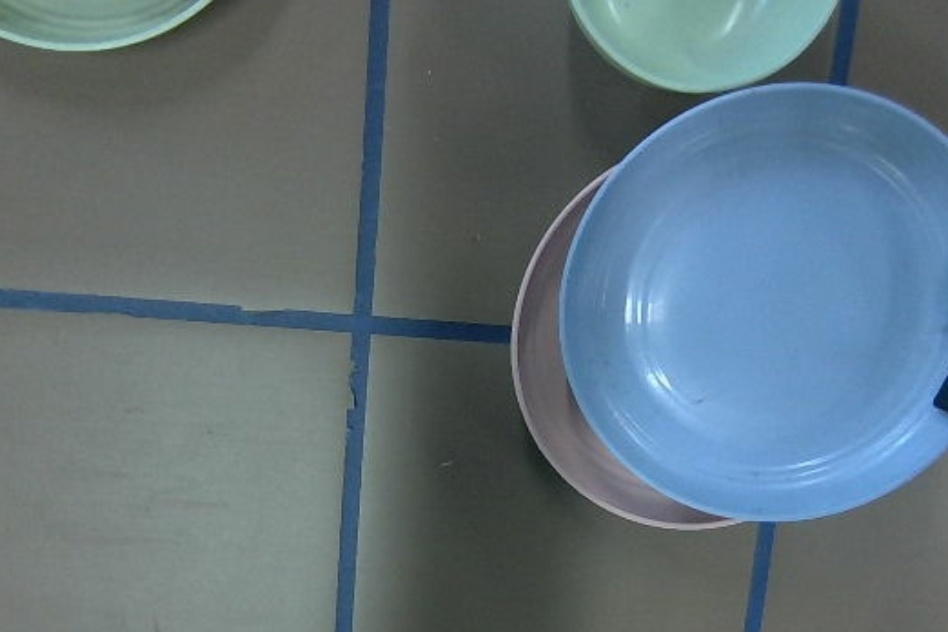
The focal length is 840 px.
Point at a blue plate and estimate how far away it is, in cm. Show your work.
Location: (785, 269)
Edges: (786, 84), (786, 518)
Size in the image = 518 − 84 = 434 px
True size ≈ 19.4 cm
Distance = focal length × true size / size in the image = 840 × 19.4 / 434 = 37.5 cm
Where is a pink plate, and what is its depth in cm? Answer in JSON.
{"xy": [571, 447], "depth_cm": 46.2}
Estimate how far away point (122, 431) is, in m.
0.464
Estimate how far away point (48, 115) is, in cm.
43.2
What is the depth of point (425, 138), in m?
0.445
